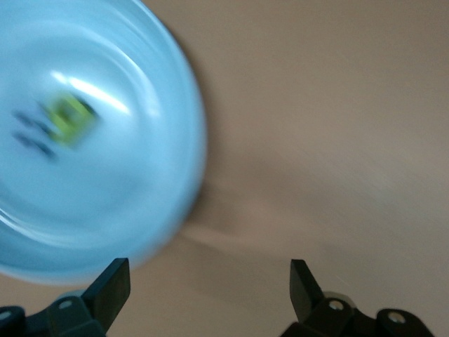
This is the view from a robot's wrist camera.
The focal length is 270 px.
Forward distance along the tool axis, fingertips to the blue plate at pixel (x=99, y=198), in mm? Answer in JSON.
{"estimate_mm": 35}
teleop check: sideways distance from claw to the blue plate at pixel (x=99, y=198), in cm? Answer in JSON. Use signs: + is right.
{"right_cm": -8.2}
